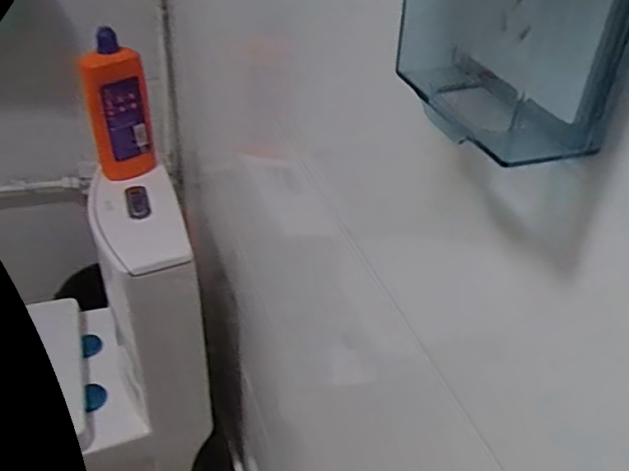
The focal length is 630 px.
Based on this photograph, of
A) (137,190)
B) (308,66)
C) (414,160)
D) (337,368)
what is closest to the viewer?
(137,190)

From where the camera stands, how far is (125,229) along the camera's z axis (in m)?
1.004

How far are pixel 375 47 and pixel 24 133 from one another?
2.422 ft

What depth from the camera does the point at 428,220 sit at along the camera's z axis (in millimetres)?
1628

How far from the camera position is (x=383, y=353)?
1.190 meters

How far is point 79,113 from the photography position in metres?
1.217

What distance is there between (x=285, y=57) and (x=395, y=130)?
0.316 meters

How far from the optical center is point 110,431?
3.700ft

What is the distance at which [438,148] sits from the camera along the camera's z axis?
1503 millimetres

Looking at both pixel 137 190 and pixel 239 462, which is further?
pixel 239 462

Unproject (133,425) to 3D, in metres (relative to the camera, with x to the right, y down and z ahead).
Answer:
(-0.326, 0.342, 1.133)

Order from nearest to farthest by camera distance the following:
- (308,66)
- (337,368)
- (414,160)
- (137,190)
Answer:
(137,190)
(337,368)
(308,66)
(414,160)

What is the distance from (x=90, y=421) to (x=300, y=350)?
0.426 m

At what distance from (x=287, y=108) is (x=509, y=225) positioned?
1.244m

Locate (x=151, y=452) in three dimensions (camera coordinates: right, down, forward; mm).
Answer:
(-314, 419, 1213)

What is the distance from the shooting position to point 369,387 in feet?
3.910

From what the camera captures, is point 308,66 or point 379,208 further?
point 379,208

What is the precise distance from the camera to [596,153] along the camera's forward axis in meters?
0.245

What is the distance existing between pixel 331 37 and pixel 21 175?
0.723 meters

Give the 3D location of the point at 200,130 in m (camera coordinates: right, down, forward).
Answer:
(-0.303, -0.279, 1.671)

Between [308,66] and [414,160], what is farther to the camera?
[414,160]

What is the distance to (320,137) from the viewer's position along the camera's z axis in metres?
1.560

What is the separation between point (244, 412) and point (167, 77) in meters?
0.814
